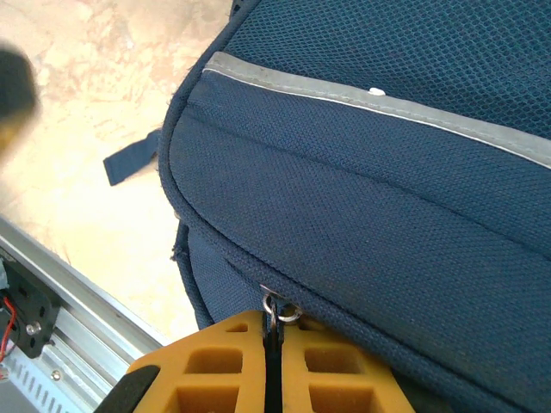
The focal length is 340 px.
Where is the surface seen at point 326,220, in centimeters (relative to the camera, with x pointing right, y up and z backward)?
(1.2, -0.4, -7.9)

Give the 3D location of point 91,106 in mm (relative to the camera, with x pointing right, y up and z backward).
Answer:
(-168, 91, -311)

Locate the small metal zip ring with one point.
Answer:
[281, 311]

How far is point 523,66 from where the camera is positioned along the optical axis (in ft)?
0.290

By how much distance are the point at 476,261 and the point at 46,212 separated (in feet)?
1.247

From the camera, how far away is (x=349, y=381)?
59 mm

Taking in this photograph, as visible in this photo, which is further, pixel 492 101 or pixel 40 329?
pixel 40 329

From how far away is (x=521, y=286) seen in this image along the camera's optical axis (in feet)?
0.214

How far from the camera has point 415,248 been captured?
7.2cm

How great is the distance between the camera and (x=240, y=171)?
92 mm

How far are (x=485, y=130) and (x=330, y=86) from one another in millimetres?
42

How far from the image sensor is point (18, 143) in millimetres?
356

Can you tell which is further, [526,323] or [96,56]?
[96,56]

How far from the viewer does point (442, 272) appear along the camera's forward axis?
0.068 m

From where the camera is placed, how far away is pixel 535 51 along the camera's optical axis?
0.088m

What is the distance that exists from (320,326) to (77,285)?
31.4 centimetres

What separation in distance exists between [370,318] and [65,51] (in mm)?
382

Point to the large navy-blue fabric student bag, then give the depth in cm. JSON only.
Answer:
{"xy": [387, 215], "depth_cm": 7.6}

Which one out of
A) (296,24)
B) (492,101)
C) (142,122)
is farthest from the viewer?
(142,122)
